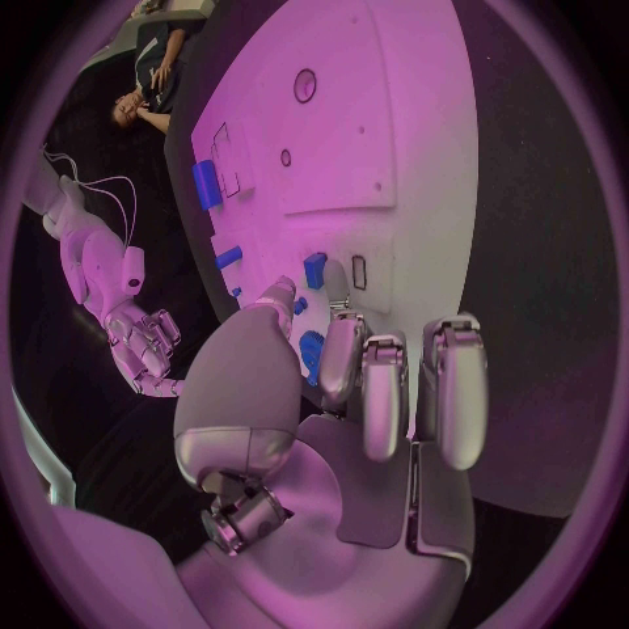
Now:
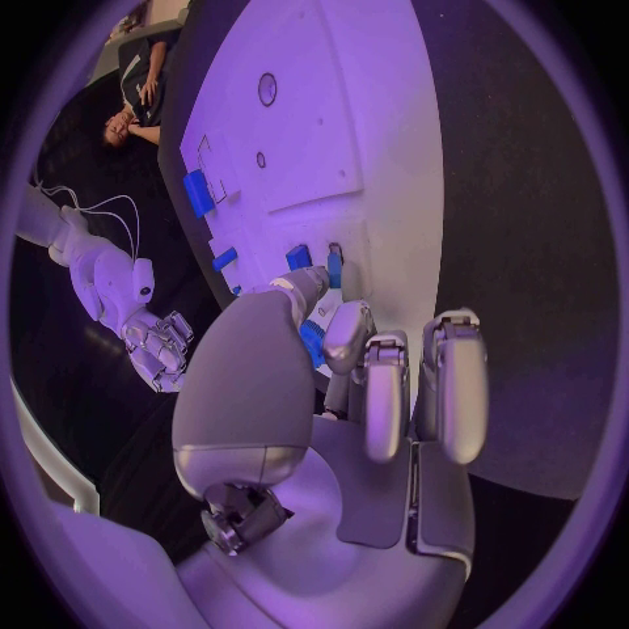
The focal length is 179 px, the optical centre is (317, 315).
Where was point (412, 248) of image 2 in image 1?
[437, 271]
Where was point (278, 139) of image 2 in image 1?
[309, 139]
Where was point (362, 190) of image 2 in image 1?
[394, 206]
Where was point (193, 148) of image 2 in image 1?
[207, 137]
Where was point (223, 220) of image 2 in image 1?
[230, 217]
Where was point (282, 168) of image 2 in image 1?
[310, 169]
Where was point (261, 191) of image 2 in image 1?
[281, 191]
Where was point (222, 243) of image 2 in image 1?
[226, 240]
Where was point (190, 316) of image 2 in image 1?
[179, 317]
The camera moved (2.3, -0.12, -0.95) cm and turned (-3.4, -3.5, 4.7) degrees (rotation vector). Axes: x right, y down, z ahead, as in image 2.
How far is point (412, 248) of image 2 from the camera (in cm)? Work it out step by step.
In image 1: (437, 271)
Lens distortion: too large to triangulate
Estimated depth ≈ 11.0 cm
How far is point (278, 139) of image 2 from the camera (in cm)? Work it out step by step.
In image 1: (309, 139)
Lens distortion: too large to triangulate
Estimated depth ≈ 11.5 cm
